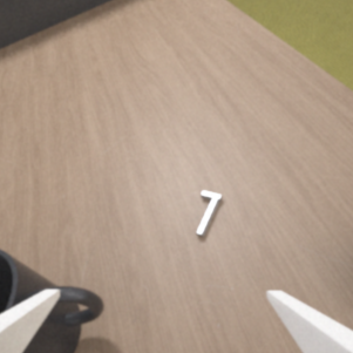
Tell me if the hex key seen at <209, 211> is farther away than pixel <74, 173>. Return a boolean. false
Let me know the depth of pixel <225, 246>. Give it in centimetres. around 25.3 centimetres
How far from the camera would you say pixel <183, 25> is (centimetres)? around 52.0 centimetres
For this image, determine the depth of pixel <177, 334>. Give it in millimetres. around 220 millimetres
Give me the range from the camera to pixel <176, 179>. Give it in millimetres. around 312 millimetres
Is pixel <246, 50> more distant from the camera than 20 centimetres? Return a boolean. true
